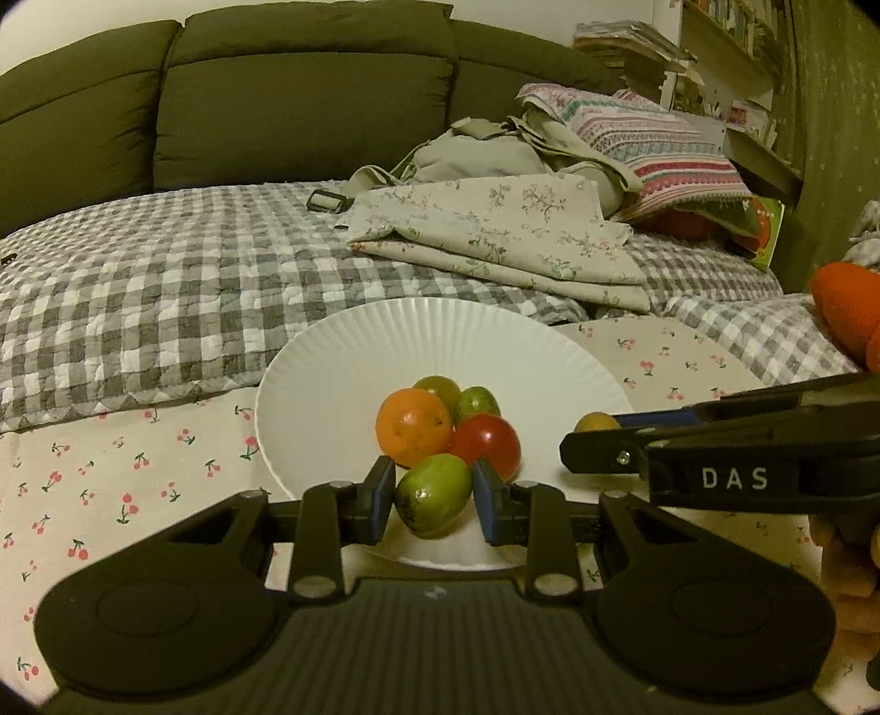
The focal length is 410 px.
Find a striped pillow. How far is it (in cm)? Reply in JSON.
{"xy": [686, 172], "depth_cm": 46.8}
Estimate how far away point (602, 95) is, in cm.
56.2
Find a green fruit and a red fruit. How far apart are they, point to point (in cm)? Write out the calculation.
Green fruit: at (432, 493), depth ≈ 14.5 cm
Red fruit: at (484, 435), depth ≈ 19.6 cm
Difference in the image plane ≈ 2.8 cm
Depth difference = 19.6 − 14.5 = 5.1 cm
Distance = √(difference in the image plane² + depth difference²) = √(2.8² + 5.1²) = 5.8 cm
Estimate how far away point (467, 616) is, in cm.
5.4
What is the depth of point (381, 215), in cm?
37.7
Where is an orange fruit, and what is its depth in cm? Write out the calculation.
Position in the image: (413, 423)
Edge pixels: (378, 441), (447, 408)
Apparent span = √((447 − 378)² + (441 − 408)²) = 76 px
Real span ≈ 4.0 cm
Depth = focal length × real span ÷ apparent span = 410 × 4.0 ÷ 76 = 21.6 cm
